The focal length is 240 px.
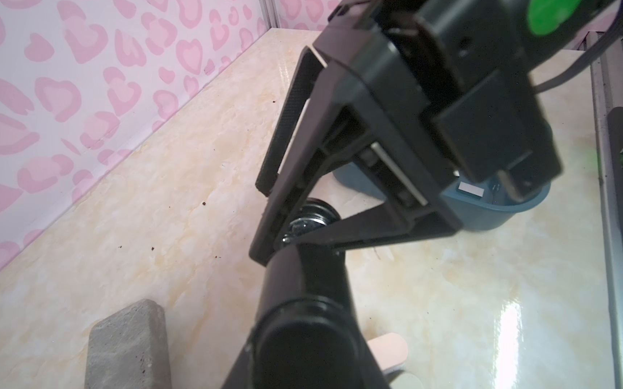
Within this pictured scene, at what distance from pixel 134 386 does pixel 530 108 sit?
33.0cm

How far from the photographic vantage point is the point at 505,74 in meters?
0.054

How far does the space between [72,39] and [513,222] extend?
2.271ft

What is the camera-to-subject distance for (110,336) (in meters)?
0.251

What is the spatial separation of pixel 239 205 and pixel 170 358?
0.617ft

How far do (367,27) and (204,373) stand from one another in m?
0.312

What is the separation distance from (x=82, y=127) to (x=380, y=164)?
0.571 meters

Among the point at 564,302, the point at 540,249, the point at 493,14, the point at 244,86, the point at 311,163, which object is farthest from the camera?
the point at 244,86

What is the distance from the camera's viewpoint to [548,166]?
0.069 metres

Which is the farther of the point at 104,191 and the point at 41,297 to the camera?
the point at 104,191

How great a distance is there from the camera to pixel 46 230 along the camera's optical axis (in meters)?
0.415

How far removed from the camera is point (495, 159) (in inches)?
2.59

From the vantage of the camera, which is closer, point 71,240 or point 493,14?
point 493,14

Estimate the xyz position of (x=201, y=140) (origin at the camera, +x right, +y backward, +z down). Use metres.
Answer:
(-0.214, -0.464, -0.098)

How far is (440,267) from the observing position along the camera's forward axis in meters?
0.277

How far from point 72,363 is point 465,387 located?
41.6 cm

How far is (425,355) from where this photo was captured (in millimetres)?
237

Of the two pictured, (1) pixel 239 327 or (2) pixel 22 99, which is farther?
(2) pixel 22 99

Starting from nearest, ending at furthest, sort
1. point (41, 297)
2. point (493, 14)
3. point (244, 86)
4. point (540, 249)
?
point (493, 14), point (540, 249), point (41, 297), point (244, 86)

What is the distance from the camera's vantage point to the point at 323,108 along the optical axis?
6.3 centimetres

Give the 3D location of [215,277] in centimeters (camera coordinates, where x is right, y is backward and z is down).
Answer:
(-12.2, -30.8, 9.9)

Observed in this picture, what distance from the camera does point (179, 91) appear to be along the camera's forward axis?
0.564 meters

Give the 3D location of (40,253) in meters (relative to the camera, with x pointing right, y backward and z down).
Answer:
(-0.429, -0.371, 0.088)
